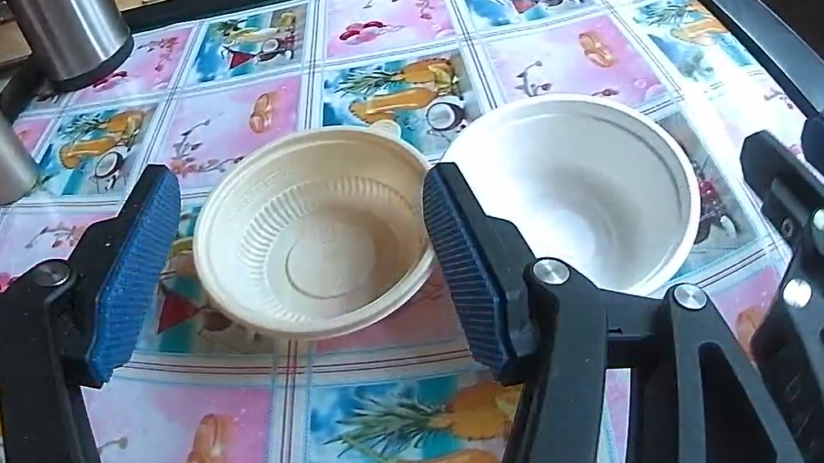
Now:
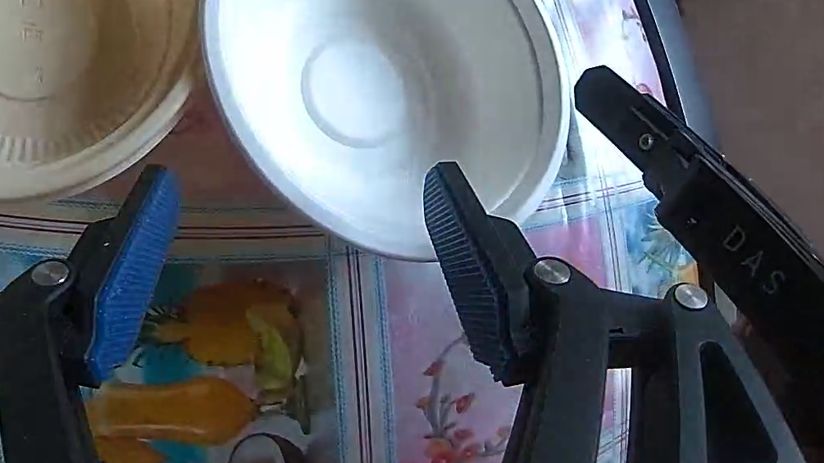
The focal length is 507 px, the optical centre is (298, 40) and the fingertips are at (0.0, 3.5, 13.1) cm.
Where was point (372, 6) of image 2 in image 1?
[557, 186]
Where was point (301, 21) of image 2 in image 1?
[511, 209]
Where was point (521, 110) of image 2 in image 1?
[669, 217]
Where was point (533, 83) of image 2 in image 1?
[671, 190]
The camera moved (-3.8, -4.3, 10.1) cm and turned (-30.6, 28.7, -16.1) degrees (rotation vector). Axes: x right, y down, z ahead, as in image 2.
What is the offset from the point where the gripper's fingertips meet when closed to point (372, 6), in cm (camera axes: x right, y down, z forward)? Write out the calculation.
In image 1: (557, 186)
Lens distortion: too large to triangulate
Estimated depth ~ 22.6 cm
Right of the camera = (x - centre x) * depth / focal length = (372 - 298) * 22.6 / 507 = 3.3 cm
Down from the camera = (y - centre y) * depth / focal length = (6 - 40) * 22.6 / 507 = -1.5 cm
From the fingertips = (right, down, depth) - fingertips = (3.3, -1.5, 22.6) - (0.0, 3.5, 13.1) = (3.3, -5.0, 9.5) cm
If I closed now, would that point be between the fingertips? no
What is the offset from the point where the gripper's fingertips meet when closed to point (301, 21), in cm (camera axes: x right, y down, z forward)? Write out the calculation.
In image 1: (511, 209)
Lens distortion: too large to triangulate
Estimated depth ~ 21.3 cm
Right of the camera = (x - centre x) * depth / focal length = (301 - 298) * 21.3 / 507 = 0.1 cm
Down from the camera = (y - centre y) * depth / focal length = (21 - 40) * 21.3 / 507 = -0.8 cm
From the fingertips = (right, down, depth) - fingertips = (0.1, -0.8, 21.3) - (0.0, 3.5, 13.1) = (0.1, -4.3, 8.2) cm
If I closed now, would that point be between the fingertips? no
